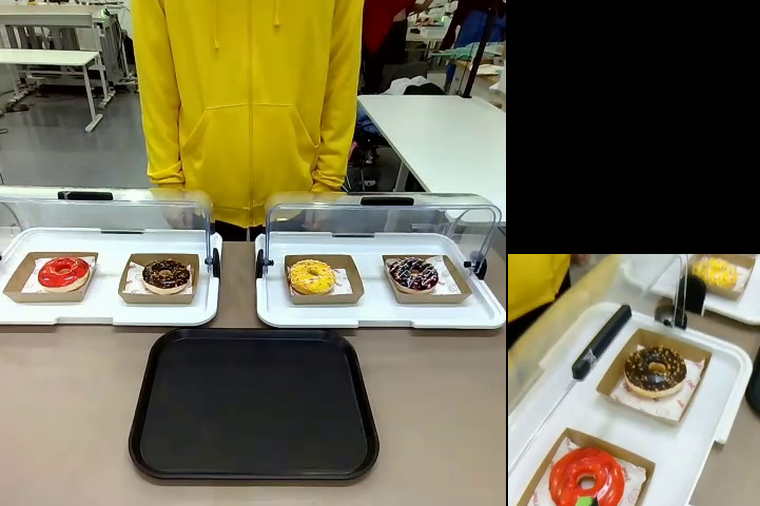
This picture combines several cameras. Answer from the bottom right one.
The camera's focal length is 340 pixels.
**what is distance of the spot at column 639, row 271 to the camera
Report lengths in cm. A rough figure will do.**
40 cm.

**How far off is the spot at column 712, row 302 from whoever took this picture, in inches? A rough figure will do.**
24 in.

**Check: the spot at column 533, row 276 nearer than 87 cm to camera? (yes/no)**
Yes.

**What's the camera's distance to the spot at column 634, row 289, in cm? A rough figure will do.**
37 cm.

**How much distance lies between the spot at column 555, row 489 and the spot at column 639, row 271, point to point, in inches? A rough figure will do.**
11 in.

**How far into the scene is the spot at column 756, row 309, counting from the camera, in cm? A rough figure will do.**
62 cm.

